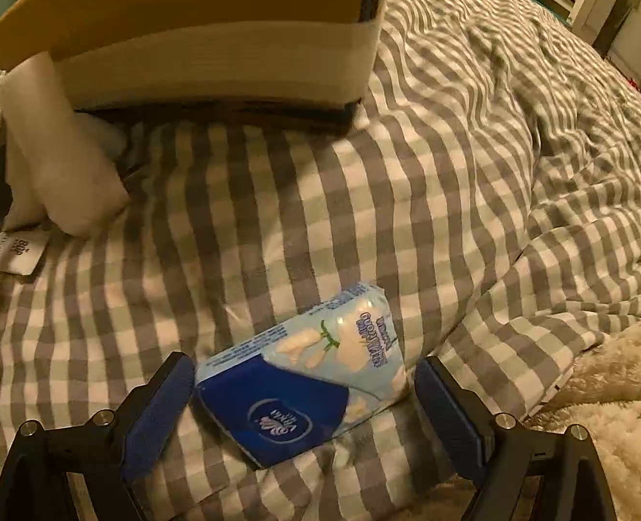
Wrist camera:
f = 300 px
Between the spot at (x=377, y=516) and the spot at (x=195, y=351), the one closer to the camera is the spot at (x=377, y=516).
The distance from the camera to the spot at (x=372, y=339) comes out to nine centimetres.
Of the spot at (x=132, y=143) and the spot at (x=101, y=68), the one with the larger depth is the spot at (x=132, y=143).
